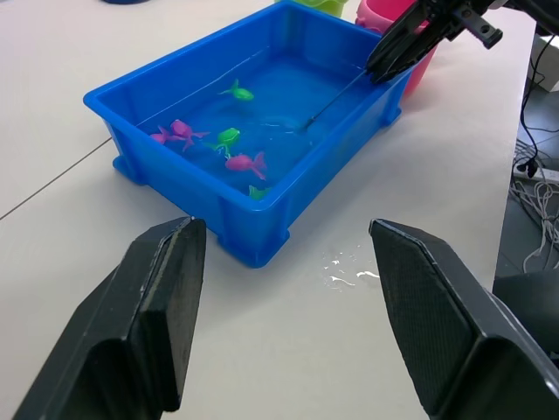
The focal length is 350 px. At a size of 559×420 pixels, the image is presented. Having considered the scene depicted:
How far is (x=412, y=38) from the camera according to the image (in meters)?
0.30

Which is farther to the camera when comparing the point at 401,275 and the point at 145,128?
the point at 145,128

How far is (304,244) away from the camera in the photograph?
294 mm

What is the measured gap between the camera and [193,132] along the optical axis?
0.34 meters

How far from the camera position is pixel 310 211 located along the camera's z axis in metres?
0.31

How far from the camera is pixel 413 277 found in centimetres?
7.3

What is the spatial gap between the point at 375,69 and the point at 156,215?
239mm

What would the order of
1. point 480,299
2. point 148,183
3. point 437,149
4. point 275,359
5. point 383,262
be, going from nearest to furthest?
point 480,299 → point 383,262 → point 275,359 → point 148,183 → point 437,149

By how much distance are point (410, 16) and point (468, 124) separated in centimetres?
19.1

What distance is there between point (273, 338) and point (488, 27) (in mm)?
294

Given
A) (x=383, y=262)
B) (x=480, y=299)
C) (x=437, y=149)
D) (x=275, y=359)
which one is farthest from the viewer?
(x=437, y=149)

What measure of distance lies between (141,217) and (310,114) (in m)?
0.21

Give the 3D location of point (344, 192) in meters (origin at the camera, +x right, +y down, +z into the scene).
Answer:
(0.064, -0.016, 0.334)

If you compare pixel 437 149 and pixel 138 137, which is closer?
pixel 138 137

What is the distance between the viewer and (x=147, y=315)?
5.8cm

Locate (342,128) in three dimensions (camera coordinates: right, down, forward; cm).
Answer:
(5.1, -6.4, 27.1)

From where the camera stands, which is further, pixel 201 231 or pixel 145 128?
pixel 145 128

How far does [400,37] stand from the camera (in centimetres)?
30.0

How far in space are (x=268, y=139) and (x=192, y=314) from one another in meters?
0.29

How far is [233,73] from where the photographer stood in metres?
0.38

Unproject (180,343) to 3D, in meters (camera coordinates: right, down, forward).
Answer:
(-0.019, 0.027, 0.068)

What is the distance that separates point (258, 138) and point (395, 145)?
15.6cm

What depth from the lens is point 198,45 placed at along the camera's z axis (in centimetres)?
32.0
